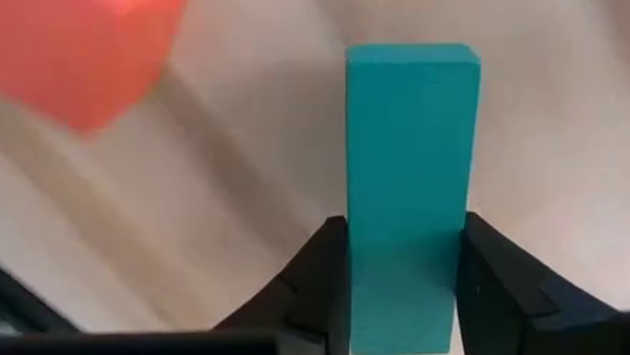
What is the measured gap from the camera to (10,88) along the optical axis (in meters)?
0.086

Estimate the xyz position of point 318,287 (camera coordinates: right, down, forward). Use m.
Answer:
(0.001, 0.017, 0.073)

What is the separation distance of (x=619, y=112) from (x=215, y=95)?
3.77 inches

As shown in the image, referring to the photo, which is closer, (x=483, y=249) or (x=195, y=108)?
(x=483, y=249)

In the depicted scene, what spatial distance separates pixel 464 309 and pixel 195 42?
81 mm

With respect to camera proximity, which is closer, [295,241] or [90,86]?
[90,86]

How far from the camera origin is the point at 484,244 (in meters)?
0.086

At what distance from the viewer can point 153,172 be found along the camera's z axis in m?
0.128

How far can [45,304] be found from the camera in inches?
6.40

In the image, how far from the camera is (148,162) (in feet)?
0.417

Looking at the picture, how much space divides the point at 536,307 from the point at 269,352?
41mm

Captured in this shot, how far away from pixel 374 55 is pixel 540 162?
0.188 ft

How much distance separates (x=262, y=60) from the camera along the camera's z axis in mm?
107

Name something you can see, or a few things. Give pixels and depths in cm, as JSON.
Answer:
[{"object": "orange-coral block", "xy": [49, 26], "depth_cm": 7.9}, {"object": "green block", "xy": [414, 189], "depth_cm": 8.8}]

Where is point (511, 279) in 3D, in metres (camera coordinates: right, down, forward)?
(0.031, 0.016, 0.071)

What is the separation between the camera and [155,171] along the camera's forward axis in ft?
0.420

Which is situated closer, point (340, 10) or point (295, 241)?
point (340, 10)

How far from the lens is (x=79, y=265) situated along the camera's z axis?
0.494 feet
